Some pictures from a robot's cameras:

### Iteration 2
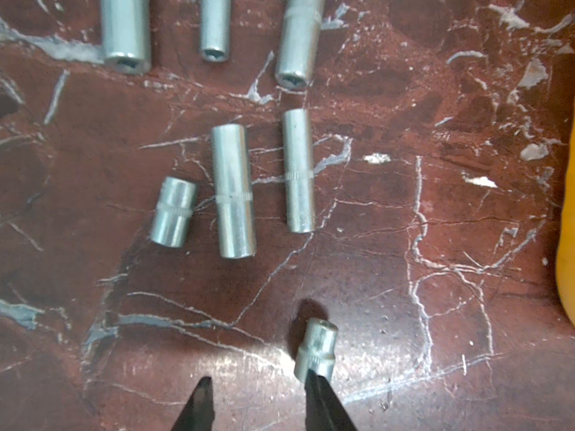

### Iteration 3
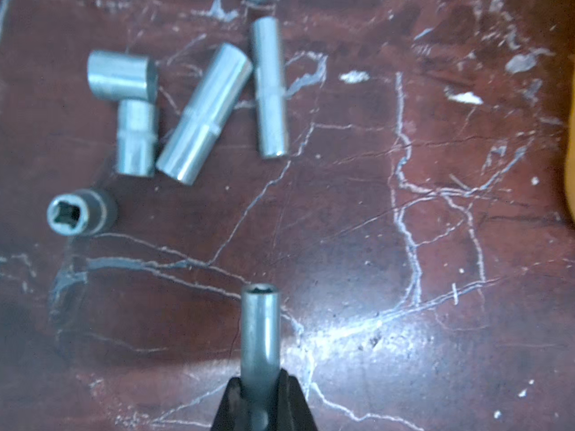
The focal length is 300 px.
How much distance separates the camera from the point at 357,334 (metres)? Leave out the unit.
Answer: 0.135
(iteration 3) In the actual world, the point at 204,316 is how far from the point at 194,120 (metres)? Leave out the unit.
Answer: 0.073
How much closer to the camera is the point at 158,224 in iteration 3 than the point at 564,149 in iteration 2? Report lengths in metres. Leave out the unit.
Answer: 0.033
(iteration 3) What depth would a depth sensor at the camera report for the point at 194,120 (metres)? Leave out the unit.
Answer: 0.104
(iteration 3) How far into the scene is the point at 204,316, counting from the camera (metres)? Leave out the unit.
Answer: 0.123
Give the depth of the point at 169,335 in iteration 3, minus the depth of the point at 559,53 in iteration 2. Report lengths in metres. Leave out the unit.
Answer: -0.025
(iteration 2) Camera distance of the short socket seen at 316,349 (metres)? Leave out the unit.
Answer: 0.129
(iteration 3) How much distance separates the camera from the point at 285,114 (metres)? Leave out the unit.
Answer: 0.114
